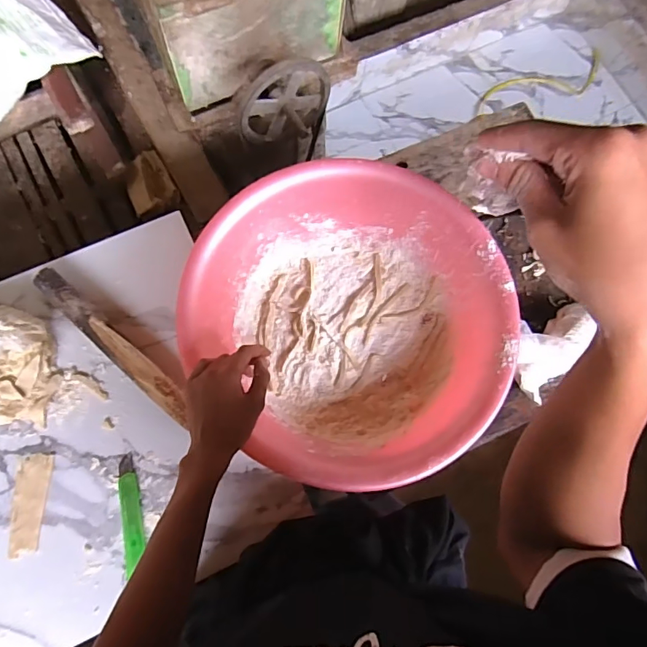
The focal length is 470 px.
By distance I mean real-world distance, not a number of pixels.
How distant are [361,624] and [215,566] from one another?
0.944 ft

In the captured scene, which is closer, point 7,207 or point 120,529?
point 120,529

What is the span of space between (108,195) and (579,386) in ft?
3.66

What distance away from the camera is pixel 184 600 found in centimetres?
41.6

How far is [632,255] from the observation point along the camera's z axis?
0.22m

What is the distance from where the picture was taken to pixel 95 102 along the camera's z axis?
1.18 meters

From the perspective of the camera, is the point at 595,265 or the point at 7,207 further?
the point at 7,207

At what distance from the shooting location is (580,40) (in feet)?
6.12

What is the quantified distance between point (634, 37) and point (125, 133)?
181.6cm

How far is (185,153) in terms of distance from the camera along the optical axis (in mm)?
995

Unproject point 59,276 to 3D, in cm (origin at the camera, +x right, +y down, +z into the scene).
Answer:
(-36.9, -6.5, 65.6)

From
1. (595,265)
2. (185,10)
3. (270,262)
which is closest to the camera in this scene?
(595,265)

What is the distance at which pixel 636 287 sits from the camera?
225 millimetres

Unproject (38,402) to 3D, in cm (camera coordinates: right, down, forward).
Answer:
(-37.8, 10.6, 61.8)

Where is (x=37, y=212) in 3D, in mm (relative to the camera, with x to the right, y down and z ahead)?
(-673, -260, 1110)

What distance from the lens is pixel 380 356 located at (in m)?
0.67

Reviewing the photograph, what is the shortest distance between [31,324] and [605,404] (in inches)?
25.64

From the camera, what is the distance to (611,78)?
188.3 cm

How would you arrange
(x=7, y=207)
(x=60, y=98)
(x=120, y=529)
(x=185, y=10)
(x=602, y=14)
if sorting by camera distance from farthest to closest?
(x=602, y=14)
(x=7, y=207)
(x=60, y=98)
(x=185, y=10)
(x=120, y=529)

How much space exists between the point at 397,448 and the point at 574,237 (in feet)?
1.31

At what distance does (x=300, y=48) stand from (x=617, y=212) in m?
0.91

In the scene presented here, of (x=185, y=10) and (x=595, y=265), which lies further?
(x=185, y=10)

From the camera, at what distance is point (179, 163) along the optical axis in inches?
39.66
